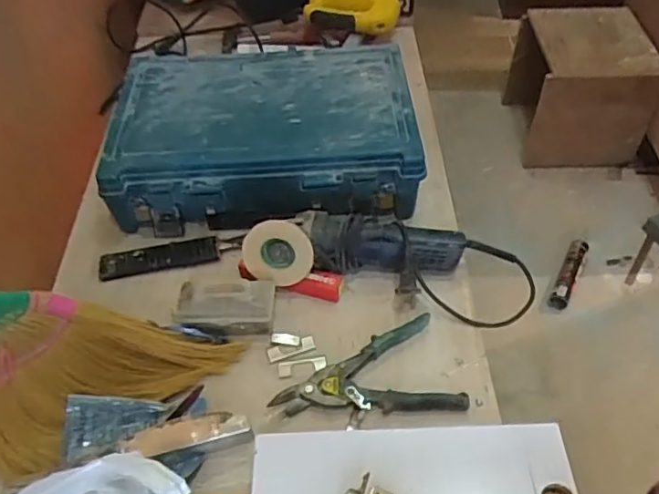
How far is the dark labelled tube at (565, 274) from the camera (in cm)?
153.2
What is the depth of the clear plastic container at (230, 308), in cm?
79.9
